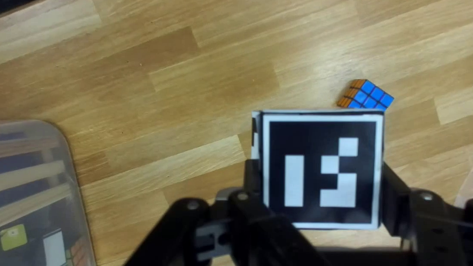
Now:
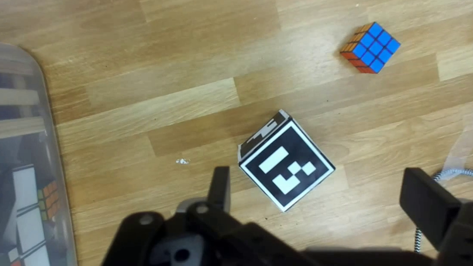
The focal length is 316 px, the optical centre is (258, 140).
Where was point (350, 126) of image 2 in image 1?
hidden
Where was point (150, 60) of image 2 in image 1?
[161, 124]
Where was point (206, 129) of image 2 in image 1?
[216, 183]
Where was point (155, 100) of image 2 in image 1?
[167, 159]
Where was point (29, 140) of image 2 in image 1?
[57, 207]
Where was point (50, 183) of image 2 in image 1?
[77, 241]
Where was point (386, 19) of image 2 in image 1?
[380, 71]
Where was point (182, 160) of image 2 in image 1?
hidden
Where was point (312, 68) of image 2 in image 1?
hidden
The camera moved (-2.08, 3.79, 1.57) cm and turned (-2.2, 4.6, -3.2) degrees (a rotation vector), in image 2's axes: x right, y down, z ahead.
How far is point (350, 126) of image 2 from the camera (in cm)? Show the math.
In image 1: hidden, so can't triangulate
Estimated depth ≈ 30.3 cm
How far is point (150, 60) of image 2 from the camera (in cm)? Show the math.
In image 1: (161, 124)
Lens distortion: small
With the camera's turn undone = (161, 124) rotated by (2.2, -4.6, 3.2) degrees = (134, 105)
Shift in y = 105 − 60 = 45 px
Pixels from centre = 105 − 140 = -35 px
Depth = (focal length × move down − pixels from centre × move ahead) ÷ shift = (316 × 3.79 − (-35) × 1.57) ÷ 45 = (1197.64 − (-54.95)) ÷ 45 = 1252.59 ÷ 45 = 27.8 cm
